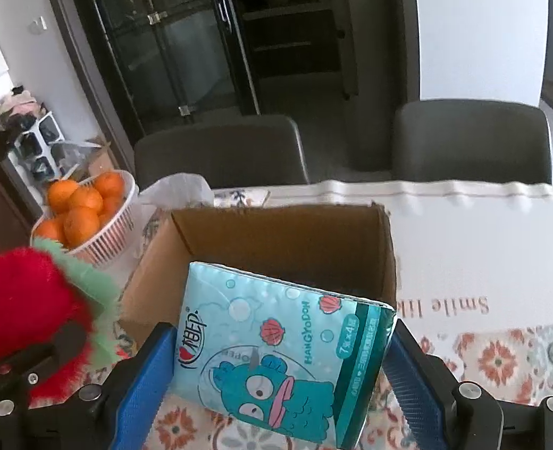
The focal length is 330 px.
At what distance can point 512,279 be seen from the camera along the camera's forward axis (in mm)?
362

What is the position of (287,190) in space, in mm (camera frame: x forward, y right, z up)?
(587, 20, 61)

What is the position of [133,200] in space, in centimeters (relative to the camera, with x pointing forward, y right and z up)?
(56.4, -26.4, 4.7)

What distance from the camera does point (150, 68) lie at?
141.0 centimetres

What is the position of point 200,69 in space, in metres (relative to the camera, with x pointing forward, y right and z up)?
(1.394, -0.355, 0.733)

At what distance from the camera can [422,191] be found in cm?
52.3

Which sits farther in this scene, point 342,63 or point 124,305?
point 342,63

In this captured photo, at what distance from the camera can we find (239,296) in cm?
10.3

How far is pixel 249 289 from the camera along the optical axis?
103mm

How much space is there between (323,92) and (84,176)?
2.046 meters

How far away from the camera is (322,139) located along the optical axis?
2.084 metres

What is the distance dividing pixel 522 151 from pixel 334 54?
2.724m

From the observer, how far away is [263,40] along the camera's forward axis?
2831 mm

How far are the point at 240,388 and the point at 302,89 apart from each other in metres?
3.003

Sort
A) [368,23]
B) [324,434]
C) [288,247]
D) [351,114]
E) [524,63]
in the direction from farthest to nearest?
1. [351,114]
2. [368,23]
3. [524,63]
4. [288,247]
5. [324,434]

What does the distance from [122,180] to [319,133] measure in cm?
171.1

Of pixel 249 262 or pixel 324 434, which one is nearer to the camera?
pixel 324 434

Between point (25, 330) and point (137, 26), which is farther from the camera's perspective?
point (137, 26)

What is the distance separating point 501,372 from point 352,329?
1.076 feet

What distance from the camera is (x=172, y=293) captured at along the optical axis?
13.81 inches

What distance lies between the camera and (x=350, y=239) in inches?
12.93

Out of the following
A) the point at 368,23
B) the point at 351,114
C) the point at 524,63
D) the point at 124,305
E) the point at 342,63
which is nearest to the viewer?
the point at 124,305

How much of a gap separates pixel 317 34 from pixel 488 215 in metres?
2.864
